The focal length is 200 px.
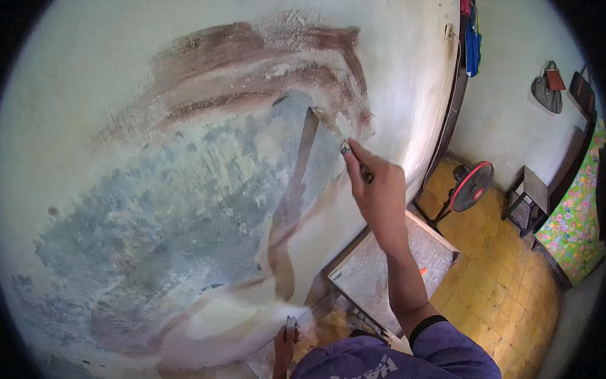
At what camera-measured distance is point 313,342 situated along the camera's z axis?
1.212 metres

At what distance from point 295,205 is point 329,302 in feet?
3.992

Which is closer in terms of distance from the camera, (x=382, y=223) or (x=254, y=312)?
(x=382, y=223)

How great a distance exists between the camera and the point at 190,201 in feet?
0.862

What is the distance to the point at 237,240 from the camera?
1.248 feet

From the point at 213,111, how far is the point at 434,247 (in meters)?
1.047

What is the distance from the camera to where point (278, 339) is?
48.1 cm

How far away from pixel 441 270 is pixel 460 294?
3.179 ft

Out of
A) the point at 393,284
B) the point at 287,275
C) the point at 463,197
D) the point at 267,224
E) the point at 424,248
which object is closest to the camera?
the point at 393,284

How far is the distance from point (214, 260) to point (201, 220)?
116mm

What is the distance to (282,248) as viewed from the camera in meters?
0.534

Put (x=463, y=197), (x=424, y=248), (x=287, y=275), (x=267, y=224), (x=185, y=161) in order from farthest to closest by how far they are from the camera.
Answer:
(x=463, y=197) > (x=424, y=248) > (x=287, y=275) > (x=267, y=224) > (x=185, y=161)

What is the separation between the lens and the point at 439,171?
6.415 feet

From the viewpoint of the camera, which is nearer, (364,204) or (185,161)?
(185,161)

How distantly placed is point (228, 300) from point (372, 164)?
515 millimetres

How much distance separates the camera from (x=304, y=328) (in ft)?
4.165

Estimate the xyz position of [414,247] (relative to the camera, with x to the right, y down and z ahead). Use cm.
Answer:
(54.1, 27.9, 85.8)

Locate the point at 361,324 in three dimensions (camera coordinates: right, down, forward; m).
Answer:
(0.415, 0.940, 1.161)

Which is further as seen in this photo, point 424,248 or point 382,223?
point 424,248

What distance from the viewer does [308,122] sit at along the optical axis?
343 millimetres

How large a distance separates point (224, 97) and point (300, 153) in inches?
7.37

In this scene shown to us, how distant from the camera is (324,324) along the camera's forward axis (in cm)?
127.7

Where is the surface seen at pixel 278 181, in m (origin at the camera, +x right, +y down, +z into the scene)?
(-0.045, -0.015, 0.376)
